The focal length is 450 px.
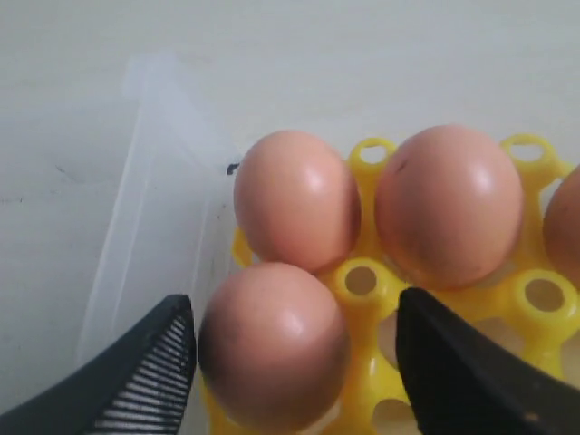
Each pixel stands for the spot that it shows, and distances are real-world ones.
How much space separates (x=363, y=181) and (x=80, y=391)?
0.106 metres

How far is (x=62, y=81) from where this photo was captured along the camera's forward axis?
0.285m

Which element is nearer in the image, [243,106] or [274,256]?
[274,256]

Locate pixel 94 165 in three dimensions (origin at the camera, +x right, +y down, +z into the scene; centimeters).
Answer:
(-9.1, -1.6, 21.1)

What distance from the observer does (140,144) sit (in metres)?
0.155

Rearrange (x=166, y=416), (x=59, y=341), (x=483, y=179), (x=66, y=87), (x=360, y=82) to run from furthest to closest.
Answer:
(x=66, y=87) > (x=360, y=82) > (x=59, y=341) > (x=483, y=179) > (x=166, y=416)

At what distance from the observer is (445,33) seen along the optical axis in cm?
23.1

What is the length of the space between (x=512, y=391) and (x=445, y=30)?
20.4 cm

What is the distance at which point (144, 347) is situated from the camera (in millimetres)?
88

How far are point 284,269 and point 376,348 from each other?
3.8 centimetres

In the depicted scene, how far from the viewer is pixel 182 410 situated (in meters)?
0.108

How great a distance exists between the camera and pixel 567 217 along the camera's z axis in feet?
0.409

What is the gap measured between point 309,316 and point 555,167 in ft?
0.289

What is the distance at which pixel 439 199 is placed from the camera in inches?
4.66

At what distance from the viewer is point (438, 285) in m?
0.134

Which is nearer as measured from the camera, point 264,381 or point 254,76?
point 264,381

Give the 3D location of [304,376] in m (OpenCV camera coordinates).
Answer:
(0.004, 0.043, 0.110)

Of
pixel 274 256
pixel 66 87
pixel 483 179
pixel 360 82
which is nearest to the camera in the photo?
pixel 483 179

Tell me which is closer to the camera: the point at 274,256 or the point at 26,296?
the point at 274,256

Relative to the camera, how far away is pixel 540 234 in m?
0.136

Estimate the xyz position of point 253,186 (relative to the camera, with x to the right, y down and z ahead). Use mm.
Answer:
(-11, -4, 137)

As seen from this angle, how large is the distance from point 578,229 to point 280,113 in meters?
0.147

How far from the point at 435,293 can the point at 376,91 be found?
0.385 ft
